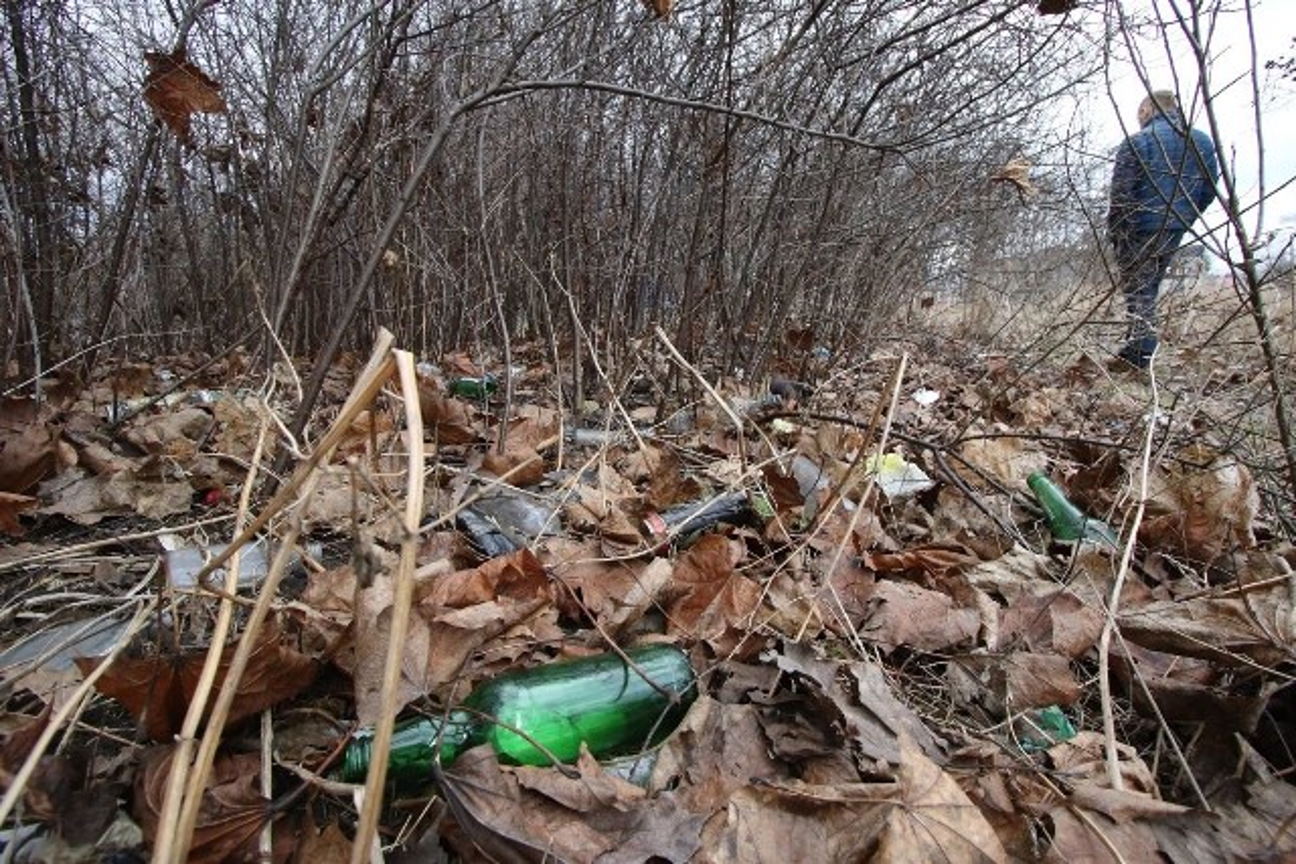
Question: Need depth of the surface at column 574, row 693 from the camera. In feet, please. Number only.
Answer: 6.2

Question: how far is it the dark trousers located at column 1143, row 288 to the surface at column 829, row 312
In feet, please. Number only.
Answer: 6.5

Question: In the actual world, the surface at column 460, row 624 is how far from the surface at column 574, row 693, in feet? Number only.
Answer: 1.0

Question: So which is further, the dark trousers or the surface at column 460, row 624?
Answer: dark trousers

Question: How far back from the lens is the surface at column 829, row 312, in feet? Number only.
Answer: 19.9

